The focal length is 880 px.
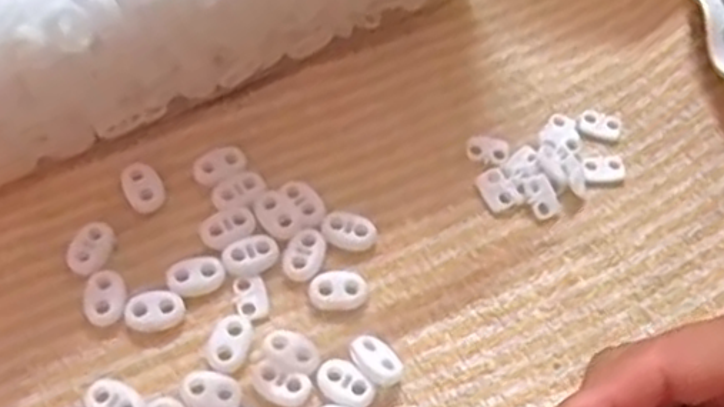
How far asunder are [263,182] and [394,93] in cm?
7.7

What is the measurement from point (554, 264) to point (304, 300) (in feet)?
0.336

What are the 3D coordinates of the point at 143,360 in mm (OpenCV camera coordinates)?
(-82, 59, 328)

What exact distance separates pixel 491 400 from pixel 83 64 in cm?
19.2

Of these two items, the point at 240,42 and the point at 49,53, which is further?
the point at 240,42

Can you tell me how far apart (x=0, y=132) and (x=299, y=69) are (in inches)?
5.37

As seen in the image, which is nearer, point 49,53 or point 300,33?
point 49,53

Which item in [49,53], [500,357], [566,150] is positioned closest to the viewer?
[49,53]

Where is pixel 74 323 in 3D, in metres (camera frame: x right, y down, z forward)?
(-0.109, 0.046, 0.334)

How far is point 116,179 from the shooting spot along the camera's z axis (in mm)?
362

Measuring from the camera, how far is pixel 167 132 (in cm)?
37.4

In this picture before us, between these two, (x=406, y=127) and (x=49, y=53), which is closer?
(x=49, y=53)

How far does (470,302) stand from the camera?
350mm

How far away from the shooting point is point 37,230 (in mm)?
350

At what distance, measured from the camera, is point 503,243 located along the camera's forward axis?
362 millimetres

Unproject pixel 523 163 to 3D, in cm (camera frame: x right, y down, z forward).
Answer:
(6.9, -1.7, 37.8)

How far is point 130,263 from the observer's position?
0.345 meters

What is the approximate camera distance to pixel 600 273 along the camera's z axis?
0.359 m

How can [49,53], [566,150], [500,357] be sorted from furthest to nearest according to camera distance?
[566,150], [500,357], [49,53]

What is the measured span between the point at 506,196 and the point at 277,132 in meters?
0.101

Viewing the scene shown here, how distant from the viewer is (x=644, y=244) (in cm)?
36.5

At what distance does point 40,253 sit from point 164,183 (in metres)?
0.056

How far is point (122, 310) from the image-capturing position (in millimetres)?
332
